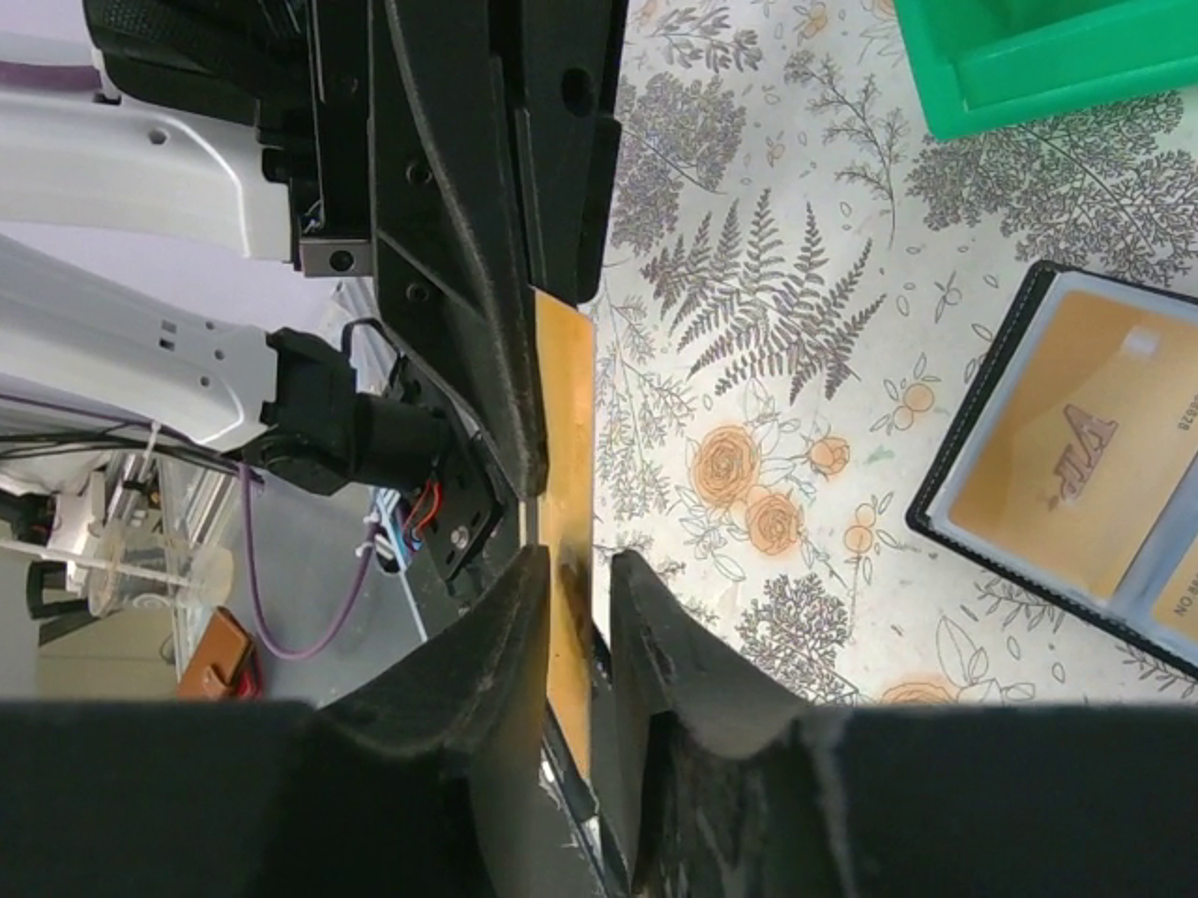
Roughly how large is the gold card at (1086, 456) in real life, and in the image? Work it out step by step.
Actual size ≈ 8.5 cm
Edges: (1029, 563), (1164, 315)
Size in the image = √((1164 − 1029)² + (563 − 315)²) = 282 px
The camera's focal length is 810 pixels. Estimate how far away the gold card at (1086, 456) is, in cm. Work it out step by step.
Distance = focal length × actual size / size in the image = 810 × 8.5 / 282 = 24.4 cm
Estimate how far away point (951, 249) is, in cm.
32.1
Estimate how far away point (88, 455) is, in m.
1.344
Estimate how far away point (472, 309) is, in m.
0.168
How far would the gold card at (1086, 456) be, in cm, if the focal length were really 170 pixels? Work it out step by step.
Distance = focal length × actual size / size in the image = 170 × 8.5 / 282 = 5.1 cm
